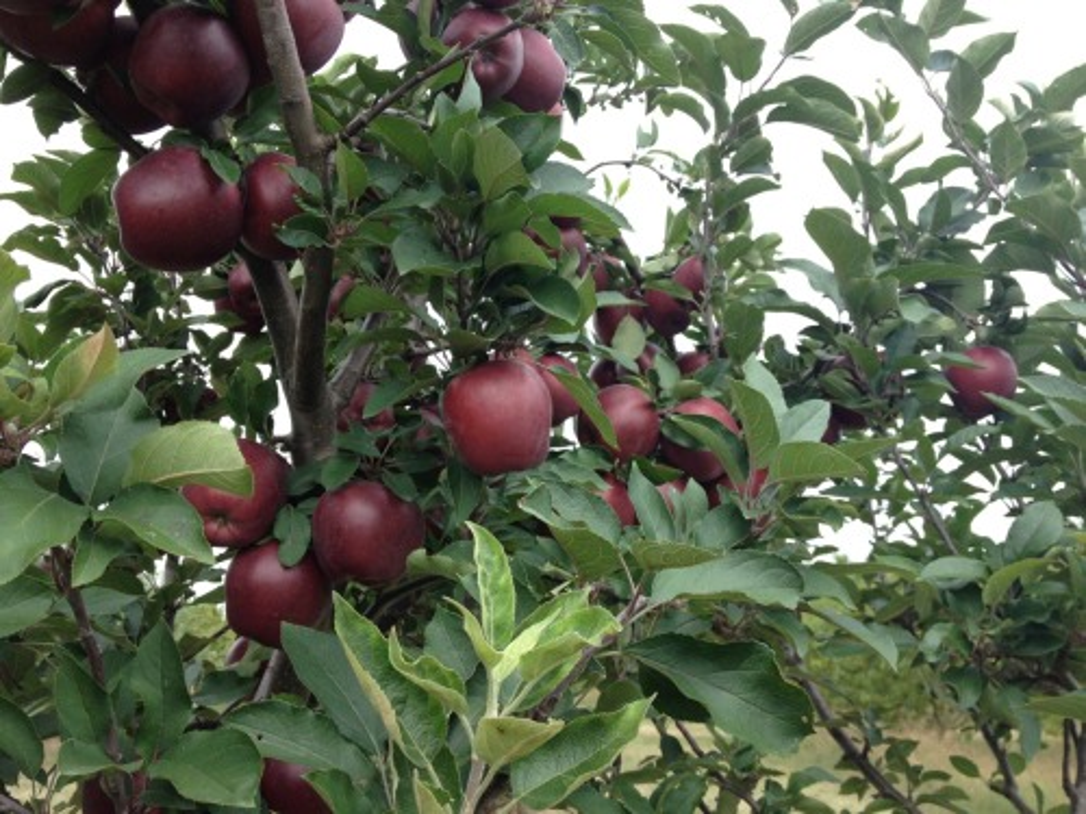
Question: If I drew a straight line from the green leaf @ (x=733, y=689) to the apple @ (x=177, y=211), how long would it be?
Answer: Roughly 39.8 cm

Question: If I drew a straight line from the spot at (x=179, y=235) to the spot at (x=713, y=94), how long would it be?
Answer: Roughly 52.7 cm

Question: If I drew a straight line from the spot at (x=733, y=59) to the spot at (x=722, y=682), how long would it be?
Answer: Roughly 59.6 cm

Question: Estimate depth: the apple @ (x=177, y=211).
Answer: Roughly 94.9 cm

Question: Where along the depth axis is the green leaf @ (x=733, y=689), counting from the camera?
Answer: Roughly 87.7 cm

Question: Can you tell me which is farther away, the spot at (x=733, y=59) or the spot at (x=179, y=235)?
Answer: The spot at (x=733, y=59)

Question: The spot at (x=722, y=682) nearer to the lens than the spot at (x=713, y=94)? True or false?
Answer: True

